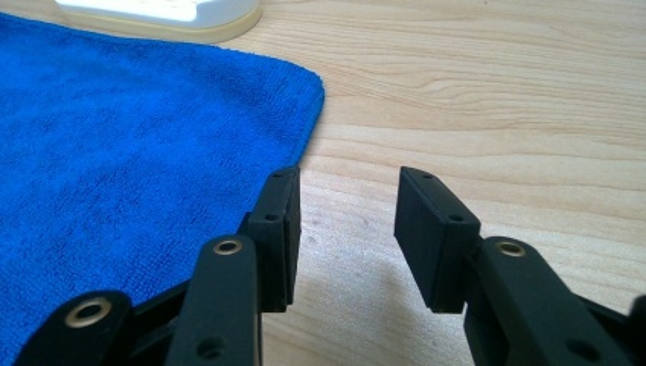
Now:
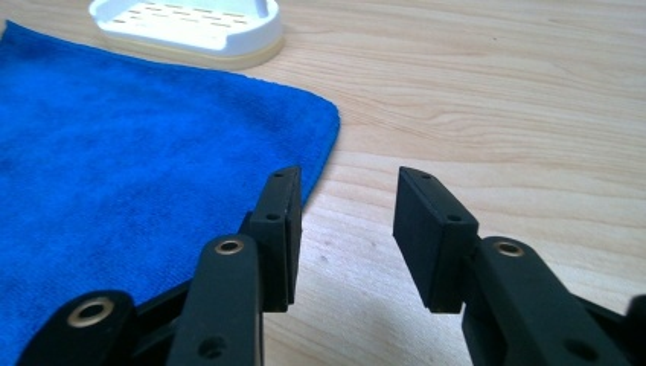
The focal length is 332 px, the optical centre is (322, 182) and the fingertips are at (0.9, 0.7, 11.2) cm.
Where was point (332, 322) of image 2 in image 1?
[324, 308]
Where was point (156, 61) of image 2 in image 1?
[121, 36]
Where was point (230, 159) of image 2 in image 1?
[206, 137]
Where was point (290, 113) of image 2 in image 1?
[269, 85]
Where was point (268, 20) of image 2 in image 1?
out of view
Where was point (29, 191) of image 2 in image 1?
out of view
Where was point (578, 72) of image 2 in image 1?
[574, 33]
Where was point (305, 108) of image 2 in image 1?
[286, 78]
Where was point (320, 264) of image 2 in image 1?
[308, 246]
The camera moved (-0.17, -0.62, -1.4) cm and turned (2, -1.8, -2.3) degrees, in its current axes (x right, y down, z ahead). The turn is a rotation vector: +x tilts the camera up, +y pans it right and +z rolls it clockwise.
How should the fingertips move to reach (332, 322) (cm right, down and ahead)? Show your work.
Same point in image 1: (324, 308)
Lens distortion: small
Corrected for the turn = (324, 308) rotated by (-2, 1.8, 2.3) degrees = (329, 322)
Parallax in x = 329 - 332 = -3 px, too small to triangulate
Depth by eye ≈ 12.7 cm
Right of the camera = (x - centre x) * depth / focal length = (332 - 322) * 12.7 / 332 = 0.4 cm
Down from the camera = (y - centre y) * depth / focal length = (322 - 182) * 12.7 / 332 = 5.4 cm
Offset = (right, down, depth) - fingertips = (0.4, 5.4, 12.7) - (0.9, 0.7, 11.2) = (-0.5, 4.7, 1.5) cm
Is that point where the fingertips would close? no
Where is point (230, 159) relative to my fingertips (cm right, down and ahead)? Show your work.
Same point in image 1: (206, 137)
Lens distortion: small
Corrected for the turn = (206, 137) rotated by (-2, 1.8, 2.3) degrees = (220, 145)
Parallax in y = 145 - 159 = -14 px
Pixels from centre = 145 - 182 = -37 px
Depth = (focal length * move down - pixels from centre * move ahead) / parallax = (332 * (-0.62) - (-37) * (-1.4)) / (-14) = (-205.84 - 51.8) / (-14) = -257.64 / (-14) = 18.4 cm
Right of the camera = (x - centre x) * depth / focal length = (230 - 322) * 18.4 / 332 = -5.1 cm
Down from the camera = (y - centre y) * depth / focal length = (159 - 182) * 18.4 / 332 = -1.3 cm
Offset = (right, down, depth) - fingertips = (-5.1, -1.3, 18.4) - (0.9, 0.7, 11.2) = (-6.0, -2.0, 7.2) cm
Is that point where the fingertips would close? no
